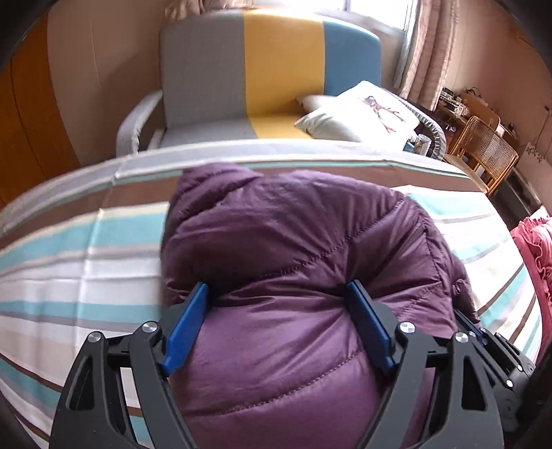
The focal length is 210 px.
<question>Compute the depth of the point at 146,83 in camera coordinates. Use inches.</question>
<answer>Roughly 32.7 in</answer>
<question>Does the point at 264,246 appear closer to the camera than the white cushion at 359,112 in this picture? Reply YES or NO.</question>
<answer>YES</answer>
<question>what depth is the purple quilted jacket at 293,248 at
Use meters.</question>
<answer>Roughly 0.118 m</answer>
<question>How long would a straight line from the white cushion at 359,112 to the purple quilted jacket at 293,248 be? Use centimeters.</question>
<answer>Roughly 67.1 cm</answer>
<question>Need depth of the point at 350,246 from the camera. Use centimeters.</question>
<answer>Roughly 12.3 cm</answer>
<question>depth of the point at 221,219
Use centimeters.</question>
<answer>Roughly 12.4 cm</answer>
